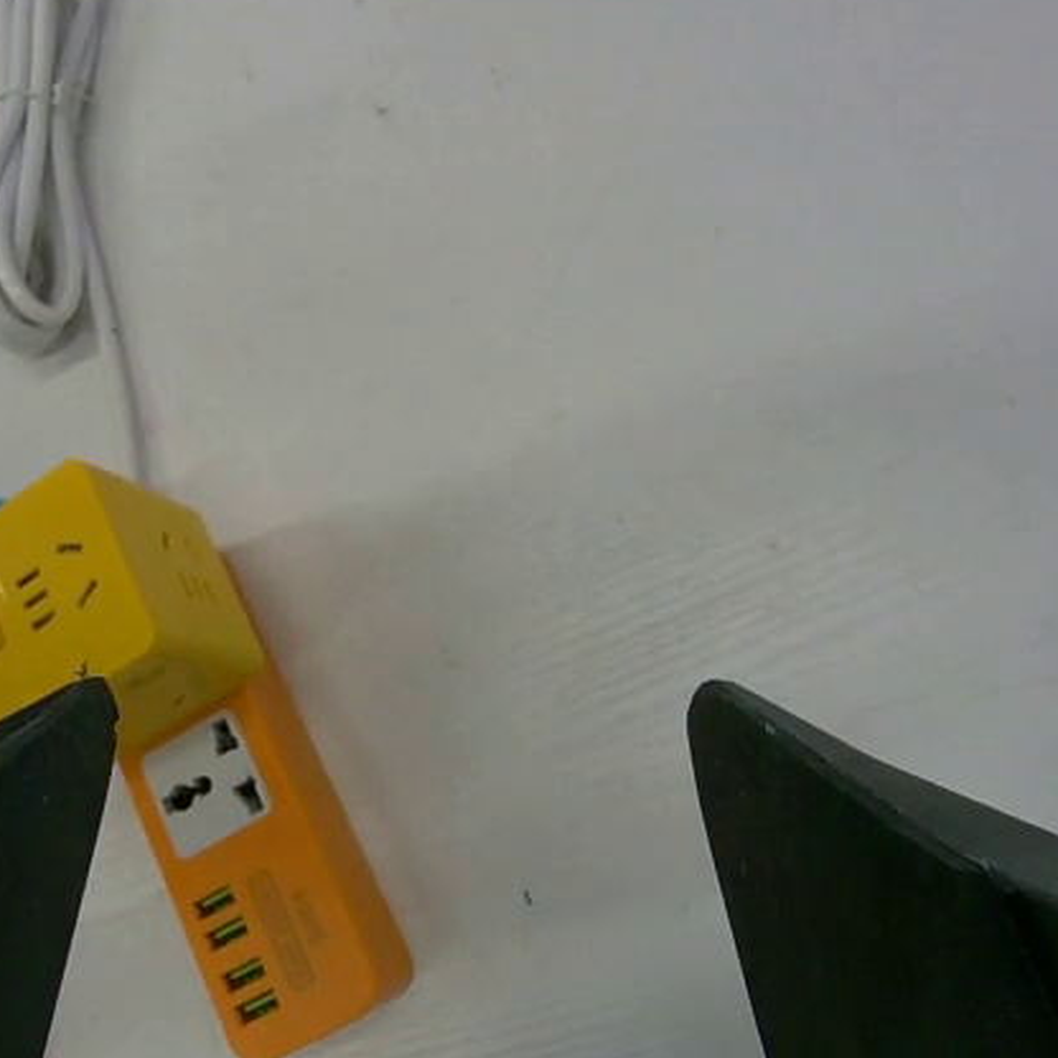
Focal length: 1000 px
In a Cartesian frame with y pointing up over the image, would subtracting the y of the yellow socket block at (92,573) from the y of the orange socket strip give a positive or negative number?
negative
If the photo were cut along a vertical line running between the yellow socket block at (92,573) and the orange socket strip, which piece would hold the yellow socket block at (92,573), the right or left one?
left
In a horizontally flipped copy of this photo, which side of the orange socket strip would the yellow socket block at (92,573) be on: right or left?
right
